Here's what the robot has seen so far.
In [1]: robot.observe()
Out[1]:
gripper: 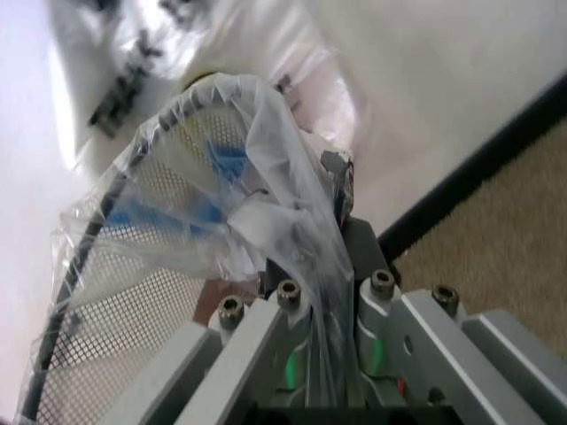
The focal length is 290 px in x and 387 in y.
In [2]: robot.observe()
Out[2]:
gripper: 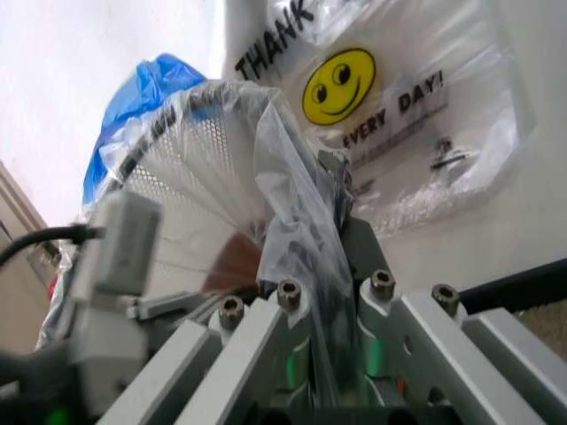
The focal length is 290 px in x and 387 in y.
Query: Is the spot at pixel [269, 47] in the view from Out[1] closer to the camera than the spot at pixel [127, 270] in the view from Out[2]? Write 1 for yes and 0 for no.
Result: 0
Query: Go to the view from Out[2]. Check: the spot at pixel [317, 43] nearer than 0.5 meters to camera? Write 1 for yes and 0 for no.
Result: 1
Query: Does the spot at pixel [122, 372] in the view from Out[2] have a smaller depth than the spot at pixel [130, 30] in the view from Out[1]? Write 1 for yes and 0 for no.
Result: 1
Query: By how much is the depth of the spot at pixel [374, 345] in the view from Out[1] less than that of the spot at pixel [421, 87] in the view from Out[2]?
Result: 0.234 meters.
